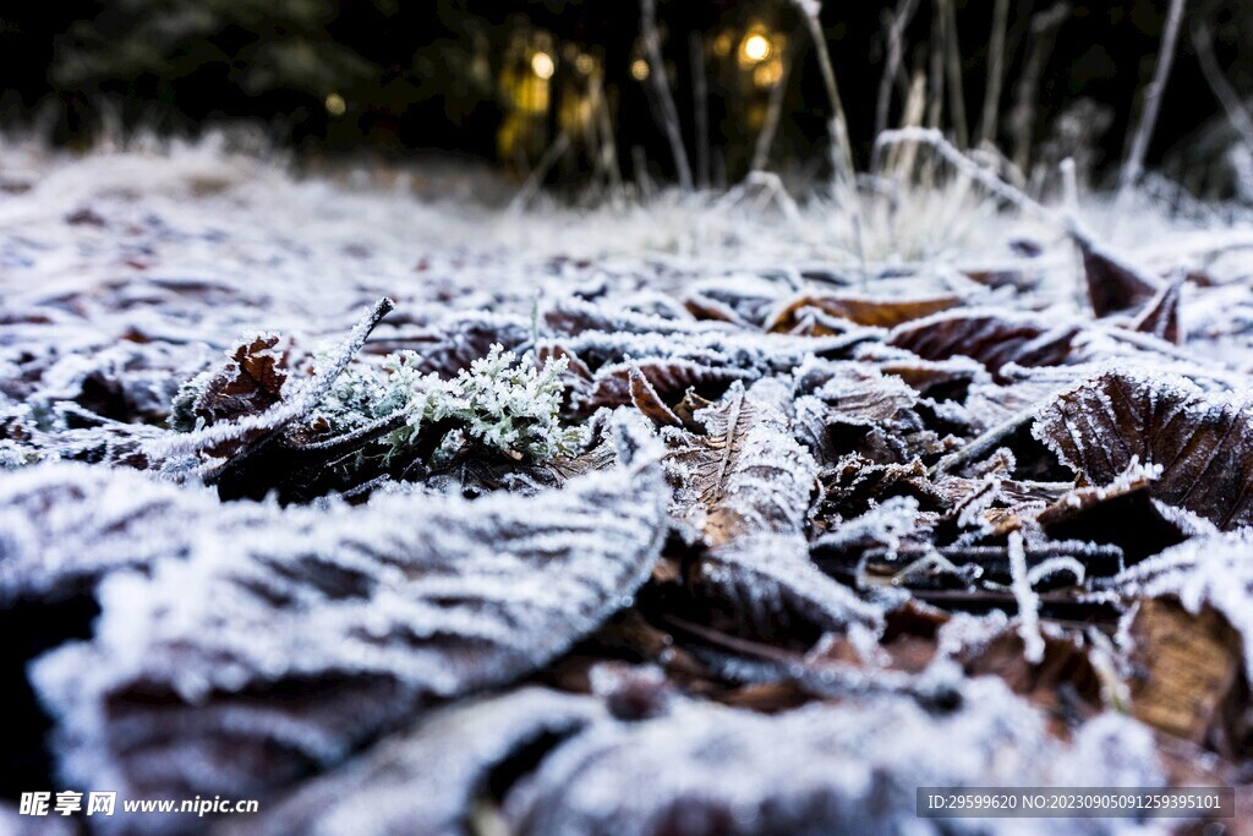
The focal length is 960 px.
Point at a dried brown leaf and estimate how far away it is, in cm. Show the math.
Pixel: (859, 310)
Endpoints: (767, 320), (959, 302)
Apparent size = sqrt((959 - 767)^2 + (320 - 302)^2) = 193 px
Actual size: about 5.9 cm
Depth = focal length * actual size / apparent size = 960 * 5.9 / 193 = 29.3 cm
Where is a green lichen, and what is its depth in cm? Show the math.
Pixel: (460, 405)
Endpoints: (329, 395), (583, 432)
Apparent size = sqrt((583 - 329)^2 + (432 - 395)^2) = 257 px
Actual size: about 5.1 cm
Depth = focal length * actual size / apparent size = 960 * 5.1 / 257 = 19.1 cm
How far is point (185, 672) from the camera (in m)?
0.11
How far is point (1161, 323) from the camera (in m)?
0.27
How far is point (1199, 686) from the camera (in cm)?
13.5
